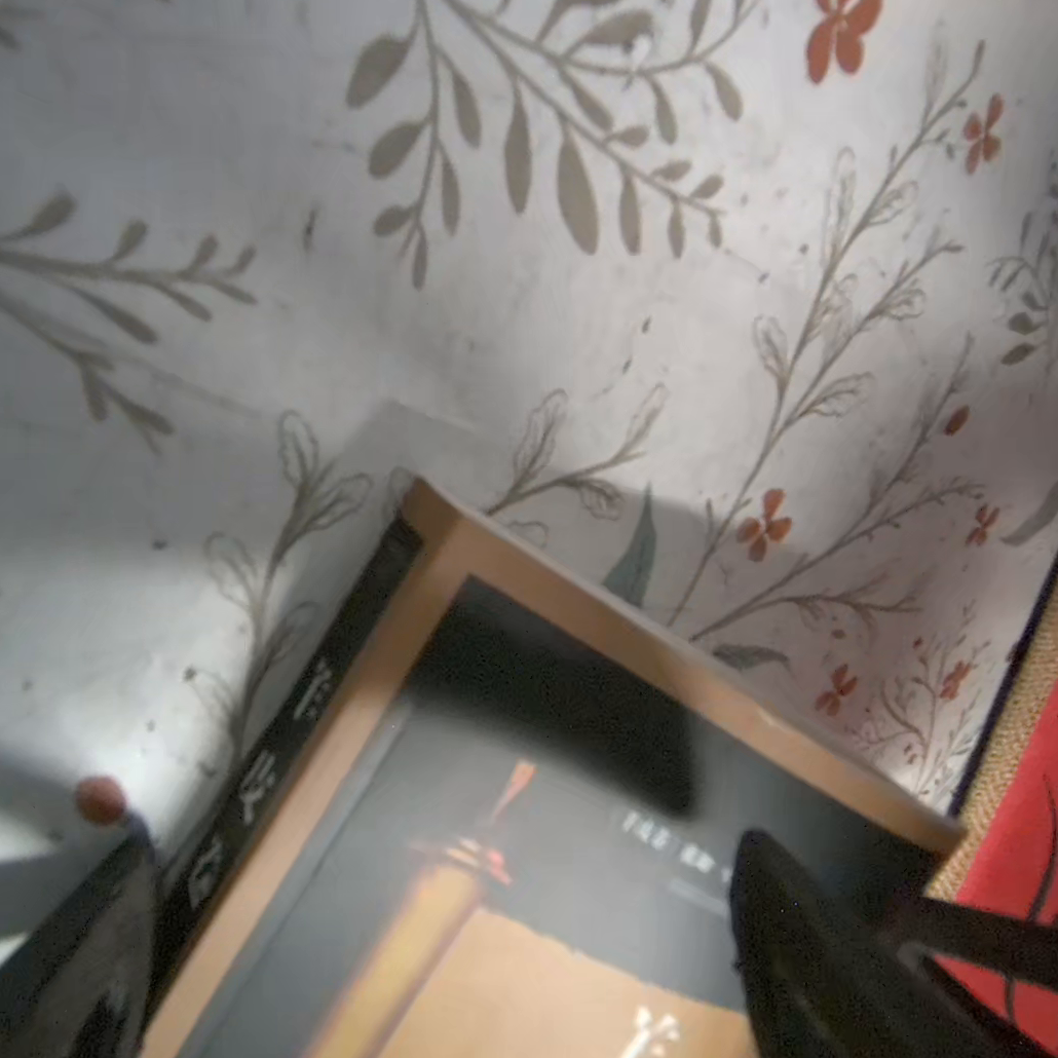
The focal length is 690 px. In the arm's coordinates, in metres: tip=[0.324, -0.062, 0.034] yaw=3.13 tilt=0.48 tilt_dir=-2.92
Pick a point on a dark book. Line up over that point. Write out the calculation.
Dark book: at (452, 916)
Spot straight below the gripper: (442, 867)
Error right in the picture: about -0.002 m
Error up in the picture: about 0.000 m
Picture right, in the arm's axes = (cos(yaw), sin(yaw)) = (cos(3.13), sin(3.13)) = (-1.000, 0.012)
Picture up, in the arm's axes = (-sin(yaw), cos(yaw)) = (-0.012, -1.000)
Move = error right * picture right + error up * picture up = -0.002 * (-1.000, 0.012) + 0.000 * (-0.012, -1.000) = (0.002, 0.000) m
Goal = tip + move = (0.324, -0.062) + (0.002, 0.000) = (0.326, -0.062) m
Length of the move = sqrt(0.002^2 + 0.000^2) = 0.002 m
Lined up already (within 0.02 m)? 0.002 < 0.02, so yes
